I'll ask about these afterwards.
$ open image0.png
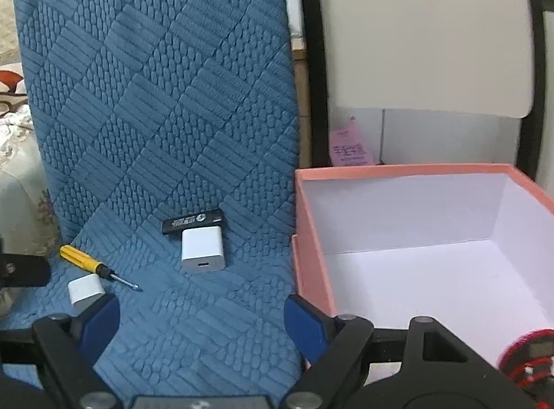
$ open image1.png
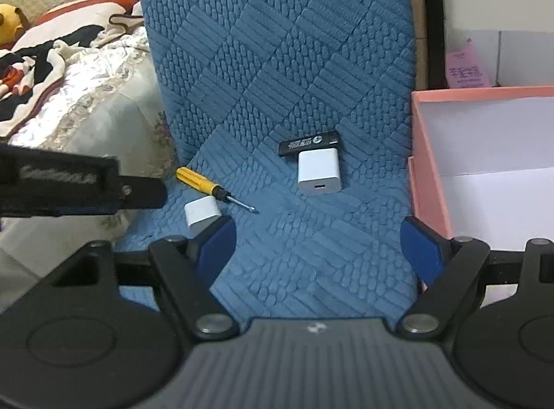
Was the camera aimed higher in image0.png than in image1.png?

yes

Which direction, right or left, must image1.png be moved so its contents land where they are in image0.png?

left

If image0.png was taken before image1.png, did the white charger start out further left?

yes

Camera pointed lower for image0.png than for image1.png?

no

